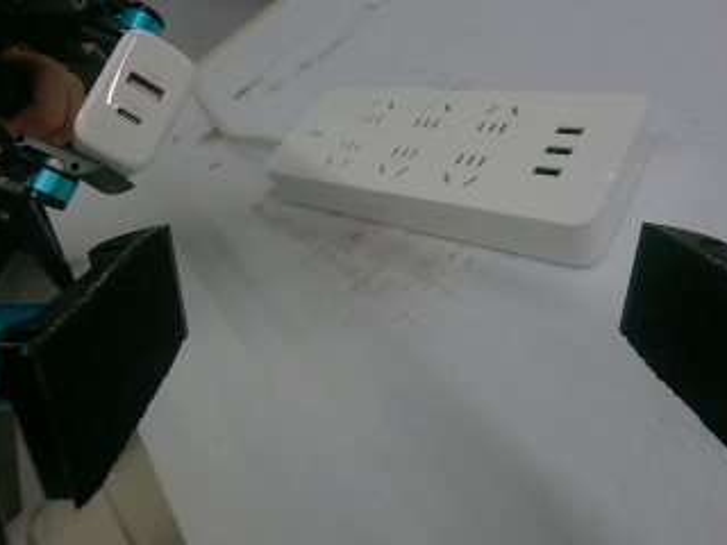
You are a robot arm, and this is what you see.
Distance (the surface at (373, 239), the surface at (42, 116)): 187 mm
proximity winner the surface at (612, 139) vs the surface at (55, 466): the surface at (55, 466)
camera depth of the surface at (646, 437): 173 mm
the surface at (42, 116)/the surface at (189, 53) farther from lens: the surface at (189, 53)
the surface at (373, 239) camera depth: 288 mm
range the surface at (612, 139) to the surface at (189, 53): 581 mm
true distance the surface at (55, 466) to the surface at (646, 437): 181 mm
